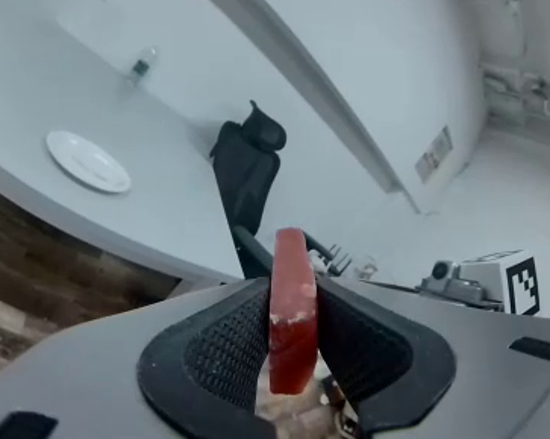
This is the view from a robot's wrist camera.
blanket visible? No
I'd like the distance from the camera to the plate. Reply in plain English. Write "not visible" for anything that's not in the picture. About 35.0 centimetres from the camera.
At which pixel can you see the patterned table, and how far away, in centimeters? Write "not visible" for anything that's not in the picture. not visible
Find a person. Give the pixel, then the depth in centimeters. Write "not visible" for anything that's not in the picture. not visible
